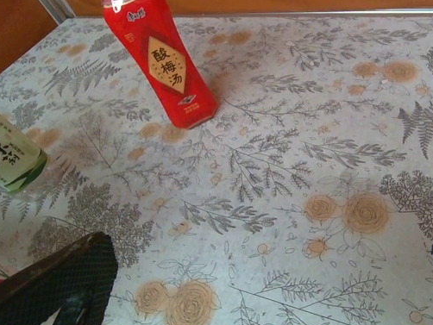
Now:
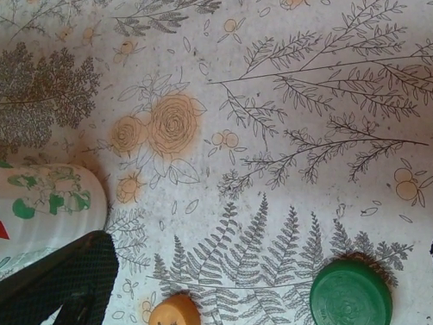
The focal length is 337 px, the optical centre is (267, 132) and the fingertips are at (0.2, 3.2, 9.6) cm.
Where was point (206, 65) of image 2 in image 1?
[234, 270]
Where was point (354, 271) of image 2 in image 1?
out of view
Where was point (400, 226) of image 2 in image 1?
out of view
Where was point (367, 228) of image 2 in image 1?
out of view
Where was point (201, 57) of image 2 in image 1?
[233, 262]
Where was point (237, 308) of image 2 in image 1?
out of view
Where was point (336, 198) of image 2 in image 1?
out of view
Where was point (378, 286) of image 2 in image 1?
out of view
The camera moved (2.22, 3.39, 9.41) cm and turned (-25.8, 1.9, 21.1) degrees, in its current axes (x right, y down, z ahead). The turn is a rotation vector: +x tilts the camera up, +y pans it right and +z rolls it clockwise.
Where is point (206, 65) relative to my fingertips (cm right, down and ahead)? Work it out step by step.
In image 1: (234, 270)
Lens distortion: small
With the camera's turn undone = (234, 270) rotated by (25.8, -1.9, -21.1) degrees = (247, 119)
Shift in y = 119 - 65 = 54 px
Pixels from centre = 119 - 132 = -13 px
Depth = (focal length * move down - pixels from centre * move ahead) / shift = (337 * 3.39 - (-13) * 9.41) / 54 = (1142.43 - (-122.33)) / 54 = 1264.76 / 54 = 23.4 cm
Right of the camera = (x - centre x) * depth / focal length = (206 - 267) * 23.4 / 337 = -4.2 cm
Down from the camera = (y - centre y) * depth / focal length = (65 - 132) * 23.4 / 337 = -4.7 cm
Offset = (right, down, depth) - fingertips = (-4.2, -4.7, 23.4) - (0.2, 3.2, 9.6) = (-4.4, -7.9, 13.8) cm
Between the fingers? no
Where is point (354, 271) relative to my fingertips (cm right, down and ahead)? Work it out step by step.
In image 1: out of view, so can't triangulate
Estimated depth ≈ 16.4 cm
Right of the camera = (x - centre x) * depth / focal length = (354 - 267) * 16.4 / 337 = 4.2 cm
Down from the camera = (y - centre y) * depth / focal length = (271 - 132) * 16.4 / 337 = 6.8 cm
Offset = (right, down, depth) - fingertips = (4.2, 6.8, 16.4) - (0.2, 3.2, 9.6) = (4.0, 3.6, 6.8) cm
Between the fingers? no
